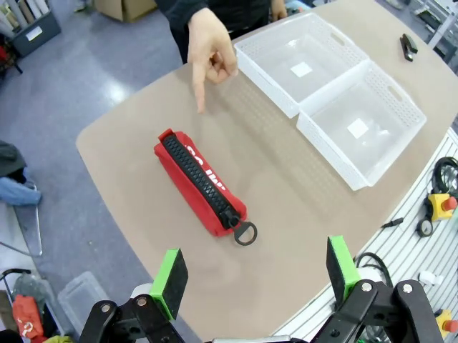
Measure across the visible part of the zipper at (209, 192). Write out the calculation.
Real size: about 25.0 cm
Edges: (162, 139), (252, 241)
Size in pixels = sqrt((252 - 162)^2 + (241 - 139)^2) = 136 px
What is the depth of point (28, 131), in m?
1.600
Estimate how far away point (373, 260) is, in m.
0.594
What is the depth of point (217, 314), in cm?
43.2
